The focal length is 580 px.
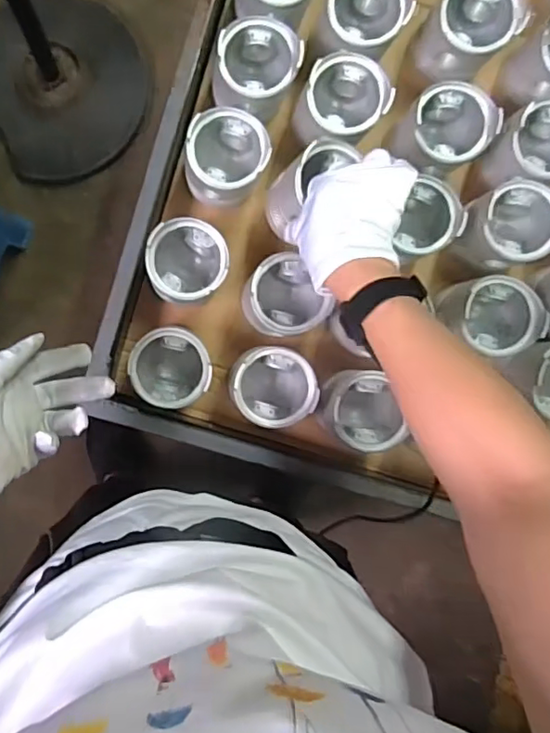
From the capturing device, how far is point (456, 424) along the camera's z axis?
0.419m

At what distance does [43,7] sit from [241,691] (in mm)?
1384

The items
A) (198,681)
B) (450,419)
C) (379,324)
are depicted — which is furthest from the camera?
(379,324)

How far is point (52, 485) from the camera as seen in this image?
1260 mm

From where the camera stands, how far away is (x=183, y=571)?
36.3 cm

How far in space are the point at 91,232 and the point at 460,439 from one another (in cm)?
108.5

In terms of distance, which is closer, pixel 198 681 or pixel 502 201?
pixel 198 681

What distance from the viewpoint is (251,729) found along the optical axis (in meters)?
0.227

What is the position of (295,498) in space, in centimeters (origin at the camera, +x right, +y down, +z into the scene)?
(3.0, 27.2, 121.0)

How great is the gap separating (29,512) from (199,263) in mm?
862

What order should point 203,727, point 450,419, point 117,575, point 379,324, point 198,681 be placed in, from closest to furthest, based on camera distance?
point 203,727, point 198,681, point 117,575, point 450,419, point 379,324

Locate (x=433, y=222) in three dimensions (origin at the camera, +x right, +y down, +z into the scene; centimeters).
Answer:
(16.0, -15.3, 65.8)

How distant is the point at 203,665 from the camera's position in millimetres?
263

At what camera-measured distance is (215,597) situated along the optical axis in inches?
13.24

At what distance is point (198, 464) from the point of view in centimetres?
120.2

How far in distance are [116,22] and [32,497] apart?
105.3 cm

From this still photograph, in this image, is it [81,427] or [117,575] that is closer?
[117,575]

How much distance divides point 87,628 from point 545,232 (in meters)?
0.613

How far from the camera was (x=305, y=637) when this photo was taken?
0.336m

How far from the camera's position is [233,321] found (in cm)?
67.6

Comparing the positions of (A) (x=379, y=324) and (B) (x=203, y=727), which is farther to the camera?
(A) (x=379, y=324)

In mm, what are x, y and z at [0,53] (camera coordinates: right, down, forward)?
(-569, -646, 1107)

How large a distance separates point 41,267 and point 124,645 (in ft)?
3.583
